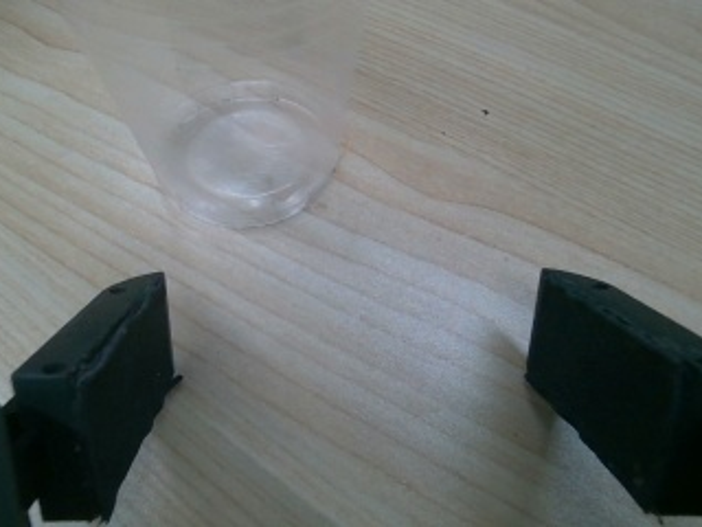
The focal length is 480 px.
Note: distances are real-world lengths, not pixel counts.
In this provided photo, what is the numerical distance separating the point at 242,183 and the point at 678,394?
8.8cm

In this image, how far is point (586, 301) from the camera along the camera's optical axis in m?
0.08

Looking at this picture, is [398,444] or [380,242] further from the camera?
[380,242]

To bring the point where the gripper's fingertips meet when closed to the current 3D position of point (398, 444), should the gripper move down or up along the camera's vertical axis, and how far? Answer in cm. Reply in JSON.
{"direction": "down", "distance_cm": 2.9}

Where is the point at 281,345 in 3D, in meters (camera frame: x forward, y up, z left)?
(0.104, -0.018, 0.015)

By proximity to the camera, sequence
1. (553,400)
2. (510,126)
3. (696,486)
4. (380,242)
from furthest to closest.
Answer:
(510,126)
(380,242)
(553,400)
(696,486)

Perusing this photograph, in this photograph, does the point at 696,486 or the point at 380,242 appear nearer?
the point at 696,486

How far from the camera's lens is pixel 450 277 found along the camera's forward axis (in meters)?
0.12

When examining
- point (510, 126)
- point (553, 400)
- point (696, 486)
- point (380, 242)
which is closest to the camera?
point (696, 486)

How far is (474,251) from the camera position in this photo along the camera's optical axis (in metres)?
0.12

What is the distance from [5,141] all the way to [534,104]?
153 mm

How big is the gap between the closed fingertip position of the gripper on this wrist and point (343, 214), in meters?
0.02

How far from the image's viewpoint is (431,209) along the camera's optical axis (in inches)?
4.89

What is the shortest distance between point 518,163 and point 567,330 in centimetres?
6.6

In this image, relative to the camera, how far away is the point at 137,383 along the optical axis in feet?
0.23

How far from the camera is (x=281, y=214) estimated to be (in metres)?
0.12

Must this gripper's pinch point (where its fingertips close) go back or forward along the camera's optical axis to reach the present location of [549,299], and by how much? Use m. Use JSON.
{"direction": "back", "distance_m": 0.028}

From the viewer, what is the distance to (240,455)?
92 millimetres

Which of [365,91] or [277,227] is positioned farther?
[365,91]

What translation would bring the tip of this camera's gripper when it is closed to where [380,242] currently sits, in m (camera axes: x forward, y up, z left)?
(0.006, 0.012, -0.008)

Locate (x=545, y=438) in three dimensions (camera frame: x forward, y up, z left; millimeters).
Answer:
(99, -35, -38)

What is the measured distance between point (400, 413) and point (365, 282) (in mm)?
31

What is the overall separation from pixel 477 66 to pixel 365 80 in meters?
0.04

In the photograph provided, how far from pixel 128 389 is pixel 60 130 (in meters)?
0.10

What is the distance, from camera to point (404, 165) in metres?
0.13

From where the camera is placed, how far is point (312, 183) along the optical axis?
120 mm

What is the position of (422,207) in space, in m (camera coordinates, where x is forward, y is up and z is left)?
(0.124, 0.014, -0.018)
